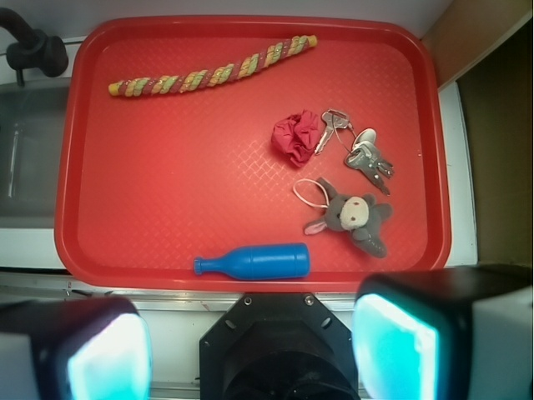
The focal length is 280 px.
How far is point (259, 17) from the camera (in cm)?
30.4
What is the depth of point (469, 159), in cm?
30.8
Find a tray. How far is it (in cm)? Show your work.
Pixel: (173, 178)
Endpoints: (62, 152), (443, 155)
Size in the image = sqrt((443 - 62)^2 + (155 - 152)^2) = 381 px
Real size: about 40.9 cm
Distance = focal length * real size / size in the image = 280 * 40.9 / 381 = 30.1 cm
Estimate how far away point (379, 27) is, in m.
0.300
